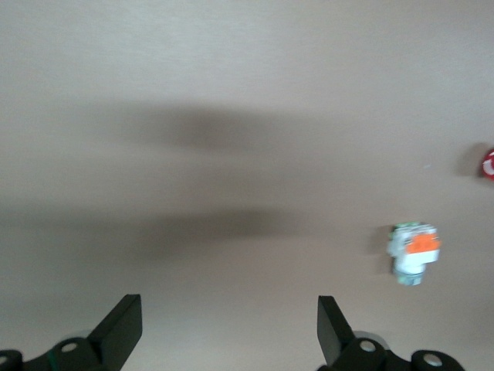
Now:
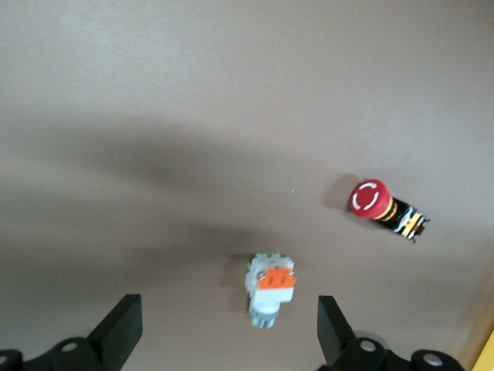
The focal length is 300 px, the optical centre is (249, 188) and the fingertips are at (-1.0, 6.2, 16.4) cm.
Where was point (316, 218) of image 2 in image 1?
[451, 187]
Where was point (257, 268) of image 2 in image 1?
[403, 236]
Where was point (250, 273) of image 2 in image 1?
[393, 241]
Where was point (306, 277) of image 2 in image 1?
[450, 239]
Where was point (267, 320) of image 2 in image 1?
[414, 278]
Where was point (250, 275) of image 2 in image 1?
[394, 243]
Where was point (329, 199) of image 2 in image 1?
[462, 169]
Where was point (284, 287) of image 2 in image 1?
[427, 250]
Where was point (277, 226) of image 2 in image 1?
[414, 199]
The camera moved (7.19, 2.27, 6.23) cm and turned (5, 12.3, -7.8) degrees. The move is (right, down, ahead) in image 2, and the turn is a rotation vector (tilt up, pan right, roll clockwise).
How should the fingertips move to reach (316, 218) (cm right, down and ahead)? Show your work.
Match in image 1: (451, 187)
Lens distortion: small
Without the rotation = (451, 187) rotated by (-5, -12.3, 7.8) degrees = (366, 233)
Parallax in x = 366 - 316 = 50 px
Pixels from centre = 366 - 249 = 117 px
Depth = (focal length * move right - pixels from centre * move ahead) / parallax = (300 * 7.19 - 117 * 6.23) / 50 = (2157 - 728.91) / 50 = 1428.09 / 50 = 28.6 cm
Right of the camera = (x - centre x) * depth / focal length = (316 - 249) * 28.6 / 300 = 6.4 cm
Down from the camera = (y - centre y) * depth / focal length = (218 - 188) * 28.6 / 300 = 2.9 cm
Offset = (right, down, depth) - fingertips = (6.4, 2.9, 28.6) - (-1.0, 6.2, 16.4) = (7.4, -3.3, 12.2) cm
Between the fingers? no
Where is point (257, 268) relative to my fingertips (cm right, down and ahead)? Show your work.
Match in image 1: (403, 236)
Lens distortion: small
Without the rotation = (403, 236) rotated by (-5, -12.3, 7.8) degrees = (322, 274)
Parallax in x = 322 - 257 = 65 px
Pixels from centre = 322 - 249 = 73 px
Depth = (focal length * move right - pixels from centre * move ahead) / parallax = (300 * 7.19 - 73 * 6.23) / 65 = (2157 - 454.79) / 65 = 1702.21 / 65 = 26.2 cm
Right of the camera = (x - centre x) * depth / focal length = (257 - 249) * 26.2 / 300 = 0.7 cm
Down from the camera = (y - centre y) * depth / focal length = (268 - 188) * 26.2 / 300 = 7.0 cm
Offset = (right, down, depth) - fingertips = (0.7, 7.0, 26.2) - (-1.0, 6.2, 16.4) = (1.7, 0.8, 9.8) cm
Between the fingers? no
